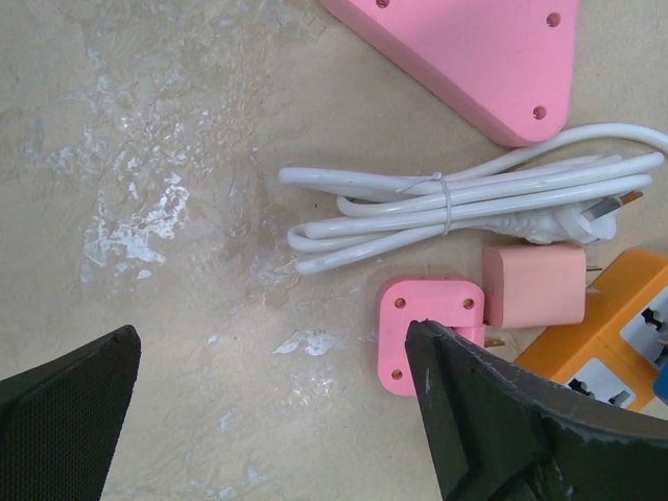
(1) How far into the scene is the point at (590, 256), counting from the camera? Reply in plain English.
Solution: About 10.1 in.
(2) What distance separates the point at (610, 114) from the camera? Reply in plain English.
Solution: 9.6 in, roughly.
(3) distance from camera to the point at (197, 252)? Reply in plain English.
Solution: The depth is 9.6 in.
(4) Report the depth value at the point at (162, 421). Reply in plain English.
Solution: I'd estimate 10.1 in.
(5) How far from the camera would you say the point at (245, 285) is? Reply in plain English.
Solution: The camera is 9.7 in from the point at (245, 285).
